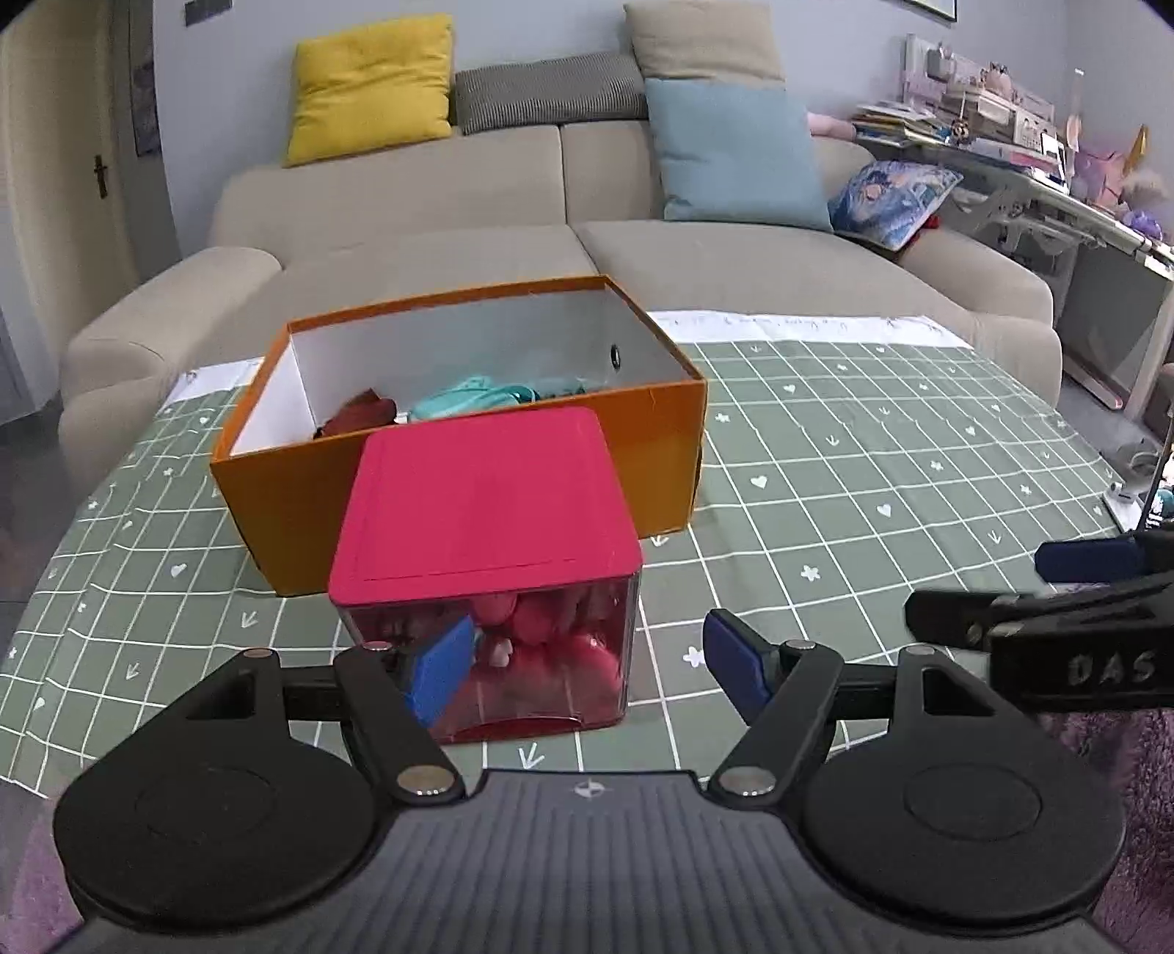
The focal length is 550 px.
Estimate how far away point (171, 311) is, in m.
0.749
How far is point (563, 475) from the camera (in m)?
0.231
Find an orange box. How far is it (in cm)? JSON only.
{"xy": [283, 481], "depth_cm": 26.3}
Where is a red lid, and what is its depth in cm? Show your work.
Position in the image: (475, 505)
Opposite edges: (344, 520), (620, 489)
Size in the image = √((620 - 344)² + (520 - 489)²) = 278 px
True size ≈ 11.5 cm
Distance from the camera = focal length × true size / size in the image = 550 × 11.5 / 278 = 22.8 cm
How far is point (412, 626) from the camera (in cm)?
18.9
